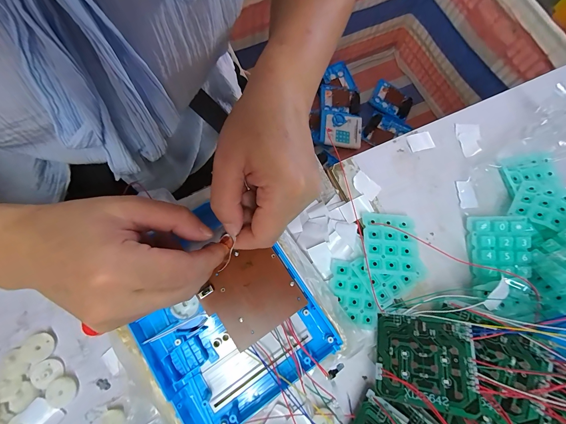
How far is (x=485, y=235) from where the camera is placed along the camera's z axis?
0.27 meters

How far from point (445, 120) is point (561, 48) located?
740 mm

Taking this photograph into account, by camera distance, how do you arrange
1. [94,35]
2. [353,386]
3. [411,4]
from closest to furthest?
[94,35] → [353,386] → [411,4]

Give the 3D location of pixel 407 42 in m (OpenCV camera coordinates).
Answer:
(0.498, -0.683, 1.138)

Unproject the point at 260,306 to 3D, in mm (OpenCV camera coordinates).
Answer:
(-19, 79, 229)

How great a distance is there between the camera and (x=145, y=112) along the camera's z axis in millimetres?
195

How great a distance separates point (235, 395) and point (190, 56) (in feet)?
0.88

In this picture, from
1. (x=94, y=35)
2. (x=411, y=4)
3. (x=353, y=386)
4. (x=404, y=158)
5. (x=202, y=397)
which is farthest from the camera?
(x=411, y=4)

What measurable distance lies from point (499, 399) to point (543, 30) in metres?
0.97

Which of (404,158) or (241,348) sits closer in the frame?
(241,348)

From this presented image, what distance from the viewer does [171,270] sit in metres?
0.16

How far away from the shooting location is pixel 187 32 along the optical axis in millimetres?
197

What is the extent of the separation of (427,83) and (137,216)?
1.27m

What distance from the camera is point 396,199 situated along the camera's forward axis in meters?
0.29

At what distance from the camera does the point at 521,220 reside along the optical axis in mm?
276

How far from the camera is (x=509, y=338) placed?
216 millimetres

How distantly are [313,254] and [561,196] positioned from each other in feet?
0.82

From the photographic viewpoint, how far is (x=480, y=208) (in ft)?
0.99

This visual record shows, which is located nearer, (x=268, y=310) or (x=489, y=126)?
(x=268, y=310)

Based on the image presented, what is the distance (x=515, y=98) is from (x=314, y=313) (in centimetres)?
36.7

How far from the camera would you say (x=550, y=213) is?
0.27 m

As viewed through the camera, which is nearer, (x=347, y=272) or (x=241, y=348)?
(x=241, y=348)

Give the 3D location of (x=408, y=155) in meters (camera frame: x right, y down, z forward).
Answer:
(0.138, -0.062, 0.310)
